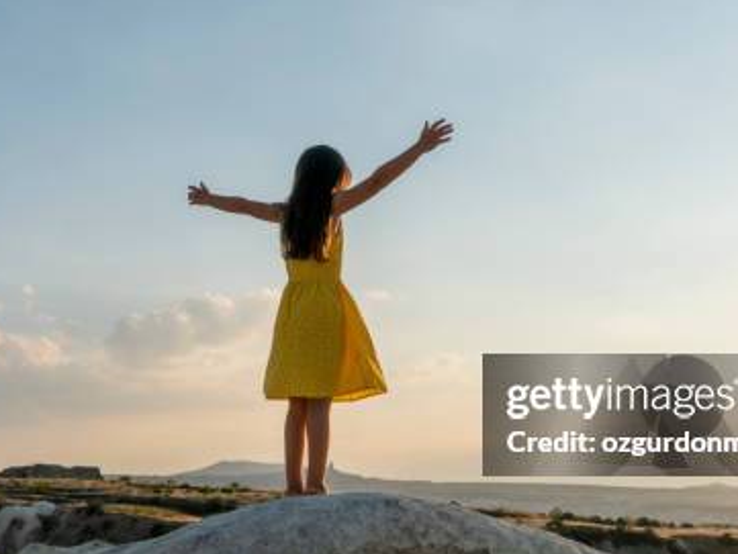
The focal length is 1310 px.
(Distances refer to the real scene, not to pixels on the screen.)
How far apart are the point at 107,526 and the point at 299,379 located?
3985 cm

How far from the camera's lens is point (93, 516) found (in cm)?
4773

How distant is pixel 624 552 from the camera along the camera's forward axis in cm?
5028

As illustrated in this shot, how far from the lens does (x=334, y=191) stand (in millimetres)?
8844

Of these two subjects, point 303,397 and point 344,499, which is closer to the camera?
point 344,499

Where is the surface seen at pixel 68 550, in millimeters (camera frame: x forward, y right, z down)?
(41983, -9631, 8782)

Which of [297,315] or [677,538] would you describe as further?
[677,538]

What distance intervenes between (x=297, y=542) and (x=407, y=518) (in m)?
0.61

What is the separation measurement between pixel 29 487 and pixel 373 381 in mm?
67580

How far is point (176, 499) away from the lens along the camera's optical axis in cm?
5773

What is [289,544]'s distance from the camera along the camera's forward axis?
625cm

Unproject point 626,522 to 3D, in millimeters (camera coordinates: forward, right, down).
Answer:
(60780, 11955, 11390)

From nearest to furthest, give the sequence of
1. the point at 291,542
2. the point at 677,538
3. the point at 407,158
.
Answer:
the point at 291,542 < the point at 407,158 < the point at 677,538

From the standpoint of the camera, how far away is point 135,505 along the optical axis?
2054 inches

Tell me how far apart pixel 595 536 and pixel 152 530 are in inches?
688

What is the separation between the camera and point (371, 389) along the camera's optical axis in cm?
888

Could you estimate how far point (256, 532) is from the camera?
20.8ft

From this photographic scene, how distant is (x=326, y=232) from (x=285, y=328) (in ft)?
2.32

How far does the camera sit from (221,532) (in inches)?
251

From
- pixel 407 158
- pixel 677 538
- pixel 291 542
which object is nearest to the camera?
pixel 291 542

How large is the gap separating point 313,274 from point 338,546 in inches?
118

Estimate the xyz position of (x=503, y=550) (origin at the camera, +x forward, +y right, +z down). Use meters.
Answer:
(6.55, 0.67, 1.37)

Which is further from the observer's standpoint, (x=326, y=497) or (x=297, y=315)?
(x=297, y=315)
